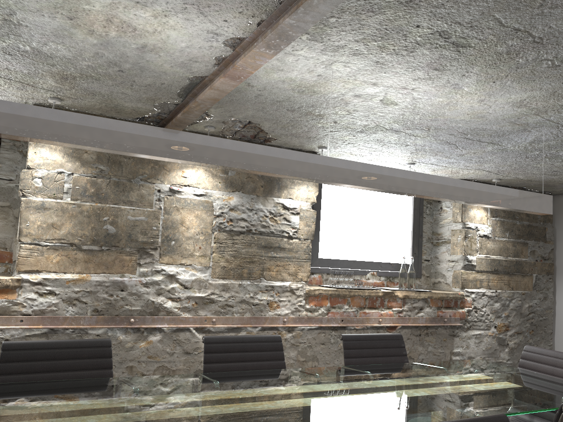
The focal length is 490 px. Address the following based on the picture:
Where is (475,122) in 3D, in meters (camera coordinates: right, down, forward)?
(1.15, -0.52, 2.88)

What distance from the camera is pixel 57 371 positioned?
2226 millimetres

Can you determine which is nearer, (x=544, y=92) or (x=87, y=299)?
(x=544, y=92)

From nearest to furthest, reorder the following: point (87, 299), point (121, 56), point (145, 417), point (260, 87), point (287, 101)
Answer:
point (145, 417)
point (121, 56)
point (260, 87)
point (287, 101)
point (87, 299)

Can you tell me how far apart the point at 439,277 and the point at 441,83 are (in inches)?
114

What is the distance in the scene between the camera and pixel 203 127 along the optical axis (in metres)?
3.36

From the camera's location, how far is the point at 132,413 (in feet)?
5.56

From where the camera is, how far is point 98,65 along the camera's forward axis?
2350 mm

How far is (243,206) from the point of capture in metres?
3.60

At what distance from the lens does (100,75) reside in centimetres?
248

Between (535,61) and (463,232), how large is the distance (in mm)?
2808

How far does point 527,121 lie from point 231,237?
2.06 meters

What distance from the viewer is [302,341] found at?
148 inches

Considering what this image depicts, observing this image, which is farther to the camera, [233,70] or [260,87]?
[260,87]

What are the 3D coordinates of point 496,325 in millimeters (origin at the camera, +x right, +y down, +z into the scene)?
(2074, 1102, 4709)

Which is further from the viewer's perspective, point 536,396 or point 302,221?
point 302,221

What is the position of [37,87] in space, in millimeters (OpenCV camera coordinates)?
(-1372, -693, 2737)

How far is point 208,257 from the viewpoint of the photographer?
347 centimetres

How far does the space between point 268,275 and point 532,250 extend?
3.01 m

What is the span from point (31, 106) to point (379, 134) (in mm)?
2227

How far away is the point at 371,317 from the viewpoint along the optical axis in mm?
4029

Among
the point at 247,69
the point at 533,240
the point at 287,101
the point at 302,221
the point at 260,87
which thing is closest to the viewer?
the point at 247,69

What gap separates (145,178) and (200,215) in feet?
1.48
